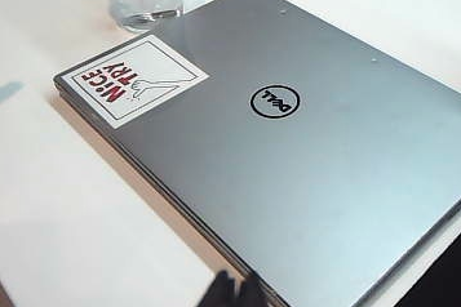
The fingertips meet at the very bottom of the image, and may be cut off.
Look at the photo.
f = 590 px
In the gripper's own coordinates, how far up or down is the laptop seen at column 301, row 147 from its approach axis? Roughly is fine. The gripper should go 8 in down.
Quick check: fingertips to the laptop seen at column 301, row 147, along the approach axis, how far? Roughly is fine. 11 in along the approach axis.
